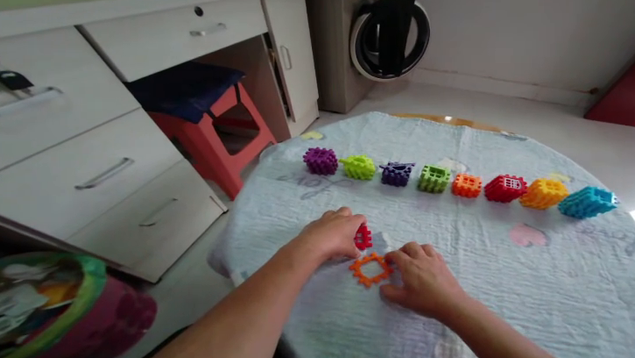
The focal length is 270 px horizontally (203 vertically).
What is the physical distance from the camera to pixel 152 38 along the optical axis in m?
0.611

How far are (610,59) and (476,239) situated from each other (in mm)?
1973

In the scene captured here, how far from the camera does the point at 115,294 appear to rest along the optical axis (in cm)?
73.5

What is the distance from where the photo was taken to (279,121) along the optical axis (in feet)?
4.028

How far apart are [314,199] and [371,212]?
11.2 centimetres

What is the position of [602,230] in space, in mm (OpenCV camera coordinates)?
(546, 140, 407)

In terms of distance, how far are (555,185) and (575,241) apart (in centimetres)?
14.2

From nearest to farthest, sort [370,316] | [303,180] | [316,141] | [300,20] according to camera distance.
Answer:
[370,316] → [303,180] → [316,141] → [300,20]

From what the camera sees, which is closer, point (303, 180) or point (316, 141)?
point (303, 180)

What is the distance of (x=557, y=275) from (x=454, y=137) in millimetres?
457

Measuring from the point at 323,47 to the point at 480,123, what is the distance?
45.55 inches

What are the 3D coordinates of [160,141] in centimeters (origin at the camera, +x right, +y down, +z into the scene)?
(-33.8, -11.5, 74.0)

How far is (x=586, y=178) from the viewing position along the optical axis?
1.634 ft

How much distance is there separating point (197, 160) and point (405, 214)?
69.9 cm

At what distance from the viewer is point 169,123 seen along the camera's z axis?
857mm

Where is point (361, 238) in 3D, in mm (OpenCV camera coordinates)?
(76, 132, 460)

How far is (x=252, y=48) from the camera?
3.106 ft

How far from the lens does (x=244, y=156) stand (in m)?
1.057

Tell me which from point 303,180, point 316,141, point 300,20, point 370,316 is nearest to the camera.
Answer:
point 370,316

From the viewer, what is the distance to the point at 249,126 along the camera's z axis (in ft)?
3.773

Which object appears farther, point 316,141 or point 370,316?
point 316,141

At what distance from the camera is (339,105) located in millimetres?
1439
